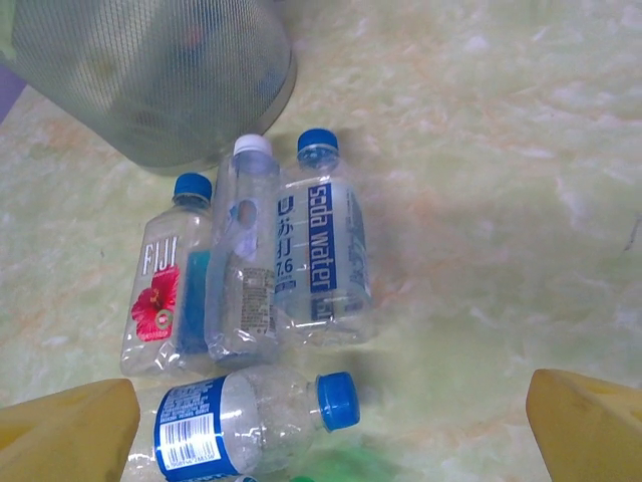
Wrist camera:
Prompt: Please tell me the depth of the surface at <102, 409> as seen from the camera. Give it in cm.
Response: Approximately 8.2 cm.

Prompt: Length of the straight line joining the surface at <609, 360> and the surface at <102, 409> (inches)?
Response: Approximately 9.8 in.

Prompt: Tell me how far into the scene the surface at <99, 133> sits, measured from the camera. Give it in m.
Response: Approximately 0.351 m.

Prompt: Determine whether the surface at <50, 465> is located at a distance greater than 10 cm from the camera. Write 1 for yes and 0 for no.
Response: 0

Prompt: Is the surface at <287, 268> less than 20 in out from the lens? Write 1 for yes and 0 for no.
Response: 1

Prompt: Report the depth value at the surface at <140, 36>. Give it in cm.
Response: Approximately 25.4 cm.

